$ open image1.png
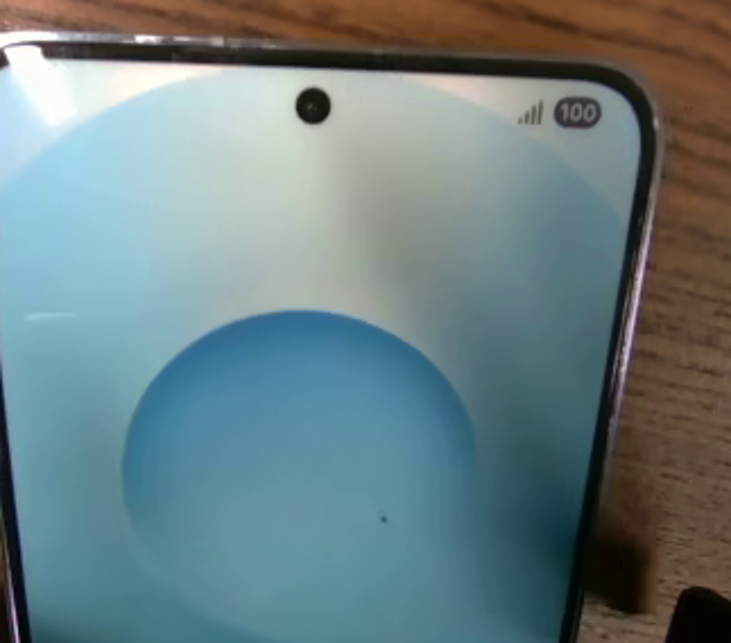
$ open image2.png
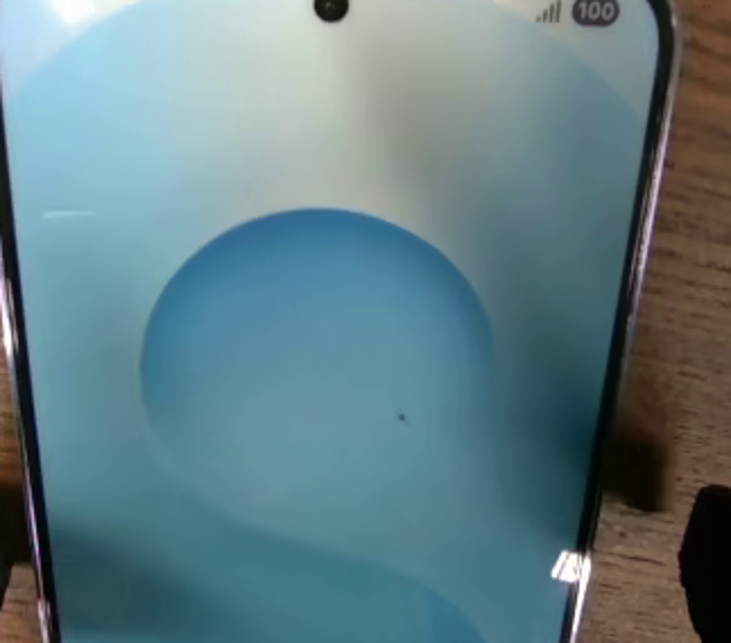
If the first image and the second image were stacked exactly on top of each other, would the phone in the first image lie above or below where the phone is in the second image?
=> below
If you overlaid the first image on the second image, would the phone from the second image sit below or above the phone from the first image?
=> above
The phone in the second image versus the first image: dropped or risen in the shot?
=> risen
